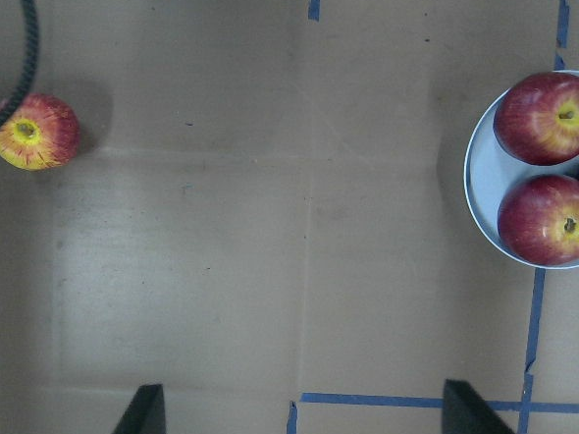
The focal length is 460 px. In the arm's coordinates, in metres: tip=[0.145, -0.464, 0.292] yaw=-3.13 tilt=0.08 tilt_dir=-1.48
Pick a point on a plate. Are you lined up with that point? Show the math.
Plate: pixel (491, 170)
Spot straight below the gripper: (283, 279)
Gap right in the picture ~ 0.199 m
Gap up in the picture ~ 0.103 m
Picture right, in the arm's axes = (cos(yaw), sin(yaw)) = (cos(-3.13), sin(-3.13)) = (-1.000, -0.012)
Picture up, in the arm's axes = (-sin(yaw), cos(yaw)) = (0.012, -1.000)
Move = gap right * picture right + gap up * picture up = 0.199 * (-1.000, -0.012) + 0.103 * (0.012, -1.000) = (-0.198, -0.105) m
Goal = tip + move = (0.145, -0.464) + (-0.198, -0.105) = (-0.053, -0.569) m
Length of the move = sqrt((-0.198)**2 + (-0.105)**2) = 0.224 m
Lined up (within 0.02 m)? 0.224 >= 0.02, so no
